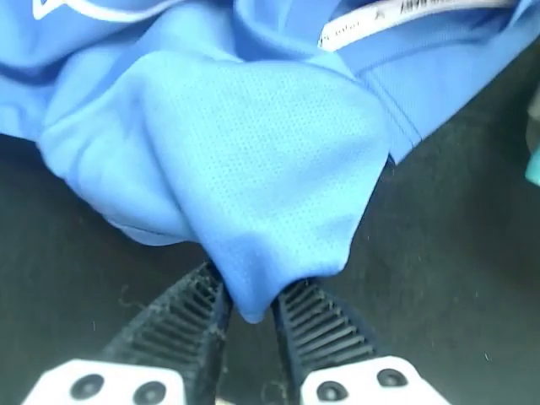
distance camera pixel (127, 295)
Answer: About 8.7 in
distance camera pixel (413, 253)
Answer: About 8.4 in
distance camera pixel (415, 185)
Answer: About 8.1 in
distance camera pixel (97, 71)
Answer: About 6.4 in
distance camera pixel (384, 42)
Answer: About 7.3 in
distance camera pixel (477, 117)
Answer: About 7.7 in
